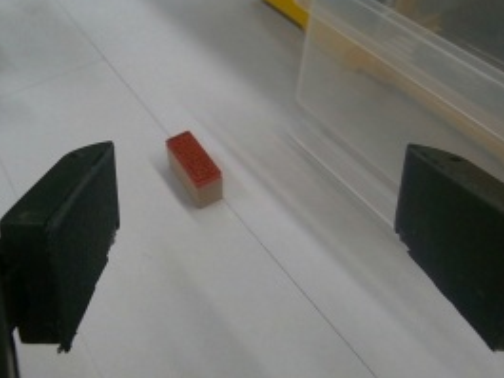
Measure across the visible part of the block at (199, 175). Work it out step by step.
Actual size ≈ 4.2 cm
Opposite edges: (173, 135), (216, 200)
Size in the image = √((216 − 173)² + (200 − 135)²) = 78 px
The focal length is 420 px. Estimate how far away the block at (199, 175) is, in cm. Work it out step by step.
Depth = focal length × actual size / size in the image = 420 × 4.2 / 78 = 22.6 cm
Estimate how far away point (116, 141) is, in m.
0.25
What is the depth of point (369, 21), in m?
0.16
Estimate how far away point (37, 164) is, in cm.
24.1
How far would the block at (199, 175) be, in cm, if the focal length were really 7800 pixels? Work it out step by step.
Depth = focal length × actual size / size in the image = 7800 × 4.2 / 78 = 420.0 cm
